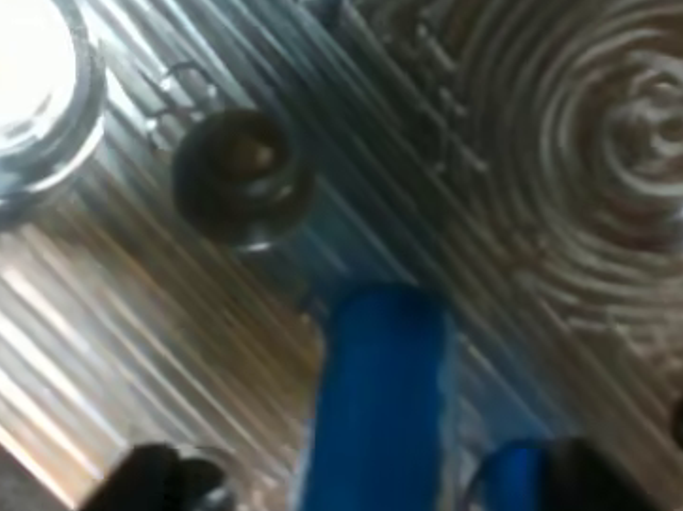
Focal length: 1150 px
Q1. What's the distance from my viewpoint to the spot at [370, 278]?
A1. approximately 153 mm

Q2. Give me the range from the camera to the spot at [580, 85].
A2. approximately 147 mm

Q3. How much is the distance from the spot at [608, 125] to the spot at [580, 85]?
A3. approximately 7 mm

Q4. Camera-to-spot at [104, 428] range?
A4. approximately 158 mm

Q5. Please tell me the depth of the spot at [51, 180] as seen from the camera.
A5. approximately 147 mm

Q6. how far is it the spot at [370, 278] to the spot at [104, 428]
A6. approximately 42 mm

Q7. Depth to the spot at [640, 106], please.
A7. approximately 149 mm

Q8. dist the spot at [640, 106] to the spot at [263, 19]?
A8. approximately 50 mm

